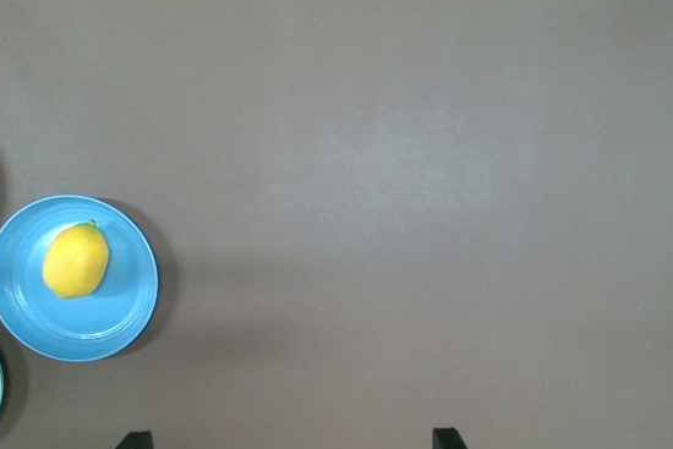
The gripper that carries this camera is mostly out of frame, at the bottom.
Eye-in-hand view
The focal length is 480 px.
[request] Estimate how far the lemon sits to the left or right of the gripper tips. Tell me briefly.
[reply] It's 25.9 cm to the left.
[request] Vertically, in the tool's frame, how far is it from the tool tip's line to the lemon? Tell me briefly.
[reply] Looks like 2.7 cm up.
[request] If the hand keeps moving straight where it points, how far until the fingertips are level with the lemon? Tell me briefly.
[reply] Roughly 35.9 cm ahead of the tips.
